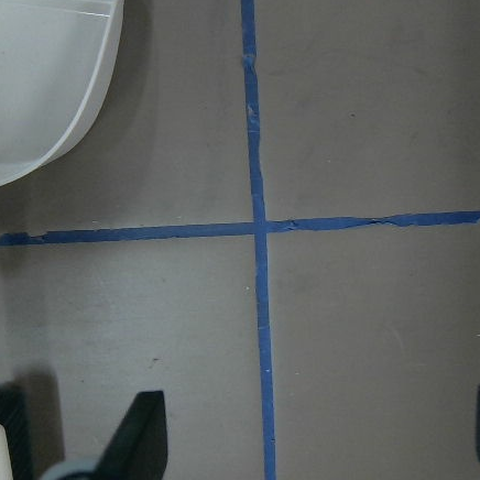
distance, fingertips to the white dustpan @ (21, 42) (cm): 37
